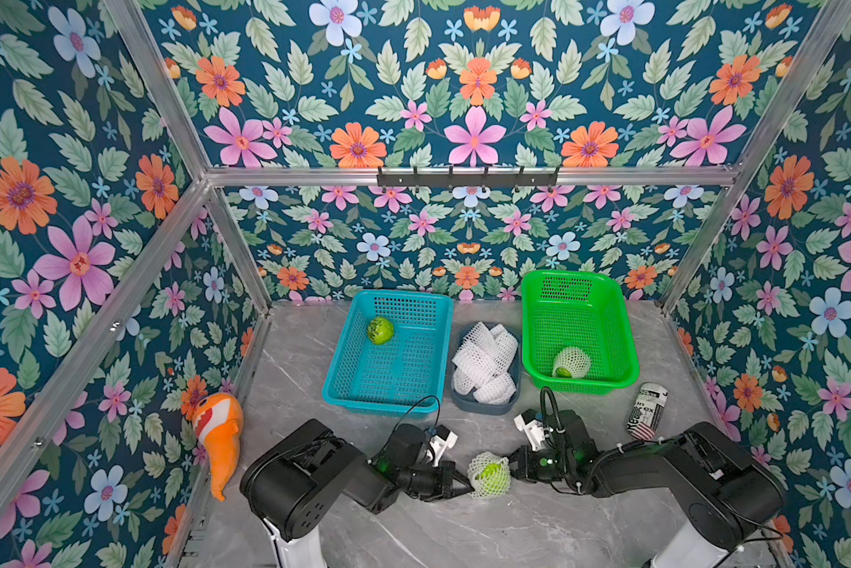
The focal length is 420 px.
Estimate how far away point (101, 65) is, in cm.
68.9
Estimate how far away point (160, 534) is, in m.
0.849
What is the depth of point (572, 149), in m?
0.918
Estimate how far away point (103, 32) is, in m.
0.695
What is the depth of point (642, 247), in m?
1.120
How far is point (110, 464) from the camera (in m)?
0.718
